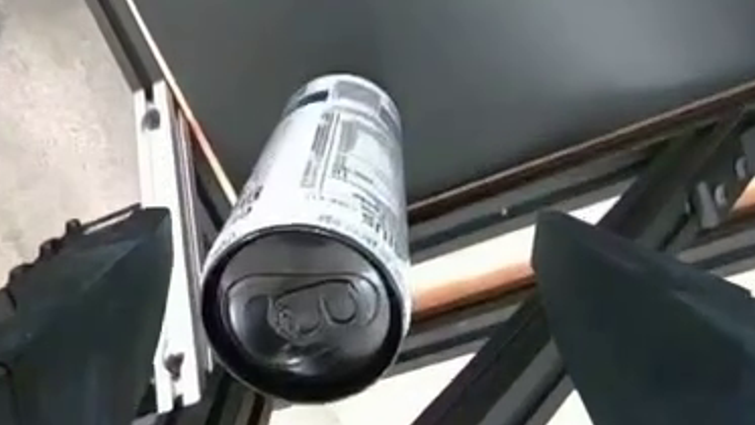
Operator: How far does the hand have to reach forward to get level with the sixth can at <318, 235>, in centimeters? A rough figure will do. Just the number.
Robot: 5
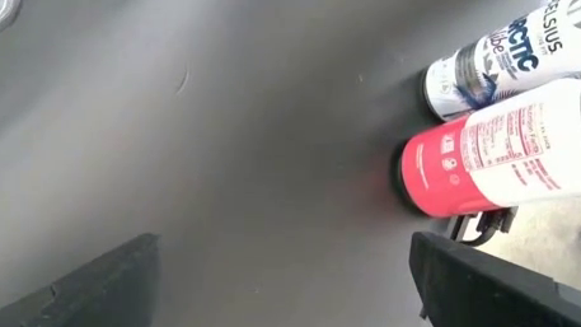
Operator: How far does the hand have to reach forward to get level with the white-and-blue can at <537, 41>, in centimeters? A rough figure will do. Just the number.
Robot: 17
